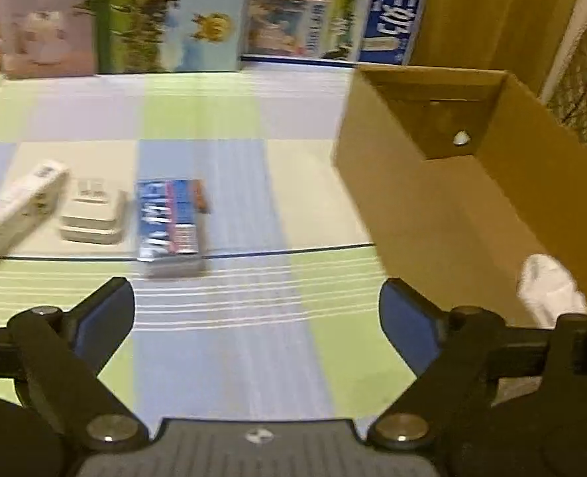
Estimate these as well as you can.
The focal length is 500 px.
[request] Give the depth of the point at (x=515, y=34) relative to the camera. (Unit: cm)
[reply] It's about 89.3 cm away.
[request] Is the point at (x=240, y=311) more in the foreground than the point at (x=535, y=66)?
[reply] yes
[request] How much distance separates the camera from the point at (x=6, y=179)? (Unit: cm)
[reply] I'd say 45.1 cm.
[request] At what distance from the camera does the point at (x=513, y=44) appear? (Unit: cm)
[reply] Looks like 91.1 cm.
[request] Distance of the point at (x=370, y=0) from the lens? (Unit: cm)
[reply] Roughly 65.6 cm from the viewpoint.
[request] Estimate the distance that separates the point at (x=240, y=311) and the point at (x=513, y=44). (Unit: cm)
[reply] They're about 84.9 cm apart.
